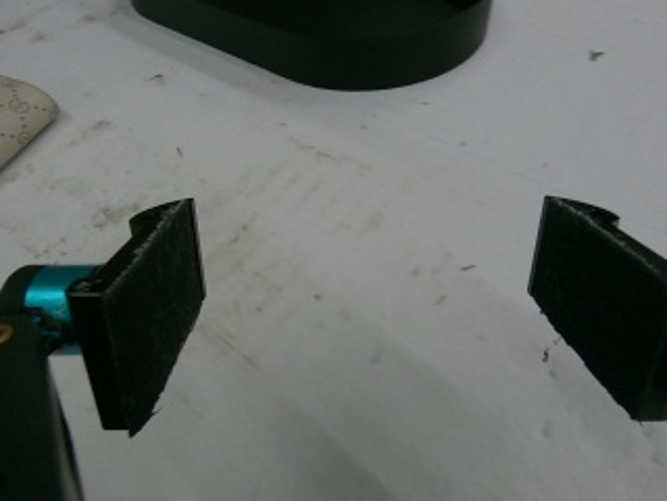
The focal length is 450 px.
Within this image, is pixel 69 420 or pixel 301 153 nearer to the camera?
pixel 69 420

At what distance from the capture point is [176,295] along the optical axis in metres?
0.096

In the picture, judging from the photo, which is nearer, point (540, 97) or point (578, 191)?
point (578, 191)

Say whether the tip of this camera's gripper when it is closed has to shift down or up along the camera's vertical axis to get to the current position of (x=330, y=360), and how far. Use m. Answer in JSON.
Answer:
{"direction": "down", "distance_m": 0.030}

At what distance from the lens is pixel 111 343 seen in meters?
0.071

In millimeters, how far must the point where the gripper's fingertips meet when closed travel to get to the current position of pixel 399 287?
56

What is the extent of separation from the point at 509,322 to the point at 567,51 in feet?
0.623

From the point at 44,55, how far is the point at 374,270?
0.290 meters

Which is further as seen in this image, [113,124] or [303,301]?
[113,124]

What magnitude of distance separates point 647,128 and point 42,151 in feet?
0.990

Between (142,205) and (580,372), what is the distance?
0.184 m

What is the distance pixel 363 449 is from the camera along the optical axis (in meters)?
0.131

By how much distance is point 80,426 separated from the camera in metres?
0.141

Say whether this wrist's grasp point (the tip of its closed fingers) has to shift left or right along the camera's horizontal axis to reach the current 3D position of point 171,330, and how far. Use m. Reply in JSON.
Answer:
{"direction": "left", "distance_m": 0.041}

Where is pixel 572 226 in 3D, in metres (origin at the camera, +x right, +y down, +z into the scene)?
(0.050, -0.005, 0.096)

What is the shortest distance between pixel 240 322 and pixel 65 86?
0.713ft

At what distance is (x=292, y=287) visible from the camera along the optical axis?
169 millimetres

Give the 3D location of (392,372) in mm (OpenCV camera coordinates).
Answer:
(19, 39, 146)

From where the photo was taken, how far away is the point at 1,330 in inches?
2.63

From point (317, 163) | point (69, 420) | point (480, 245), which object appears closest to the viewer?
point (69, 420)

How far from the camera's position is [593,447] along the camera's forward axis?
12.8cm

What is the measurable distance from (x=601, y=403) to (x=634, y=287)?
2.93 inches

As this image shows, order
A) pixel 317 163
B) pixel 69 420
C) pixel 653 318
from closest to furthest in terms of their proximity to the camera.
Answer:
1. pixel 653 318
2. pixel 69 420
3. pixel 317 163

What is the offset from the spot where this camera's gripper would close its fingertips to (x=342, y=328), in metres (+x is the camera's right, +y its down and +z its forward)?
(-0.005, 0.021, 0.045)

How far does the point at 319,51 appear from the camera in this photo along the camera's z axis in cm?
23.7

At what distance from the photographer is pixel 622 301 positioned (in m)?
0.081

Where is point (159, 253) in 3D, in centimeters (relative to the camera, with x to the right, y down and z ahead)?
(-3.4, 0.1, 8.9)
